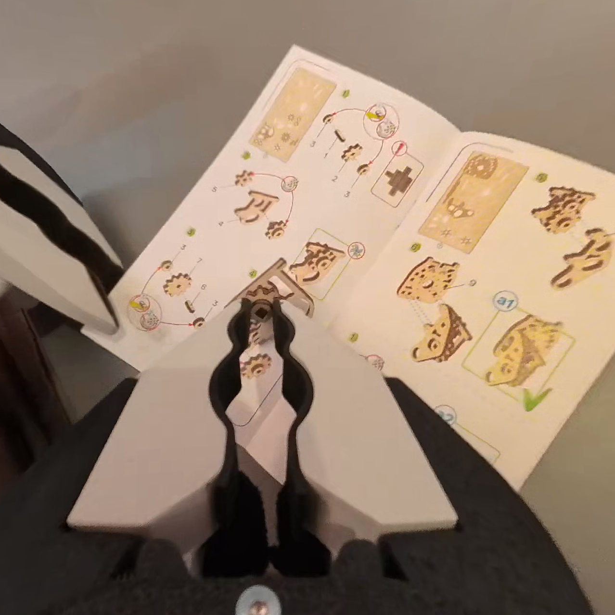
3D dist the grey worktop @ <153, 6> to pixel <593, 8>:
22 centimeters
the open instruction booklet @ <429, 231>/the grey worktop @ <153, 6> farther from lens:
The grey worktop
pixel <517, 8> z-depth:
19 centimeters
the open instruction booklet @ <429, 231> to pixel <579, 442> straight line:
9 centimeters
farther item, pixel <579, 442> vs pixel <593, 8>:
Pixel <593, 8>
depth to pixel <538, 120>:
18 centimeters
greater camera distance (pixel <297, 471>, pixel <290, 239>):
Pixel <290, 239>
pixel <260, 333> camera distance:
17 centimeters
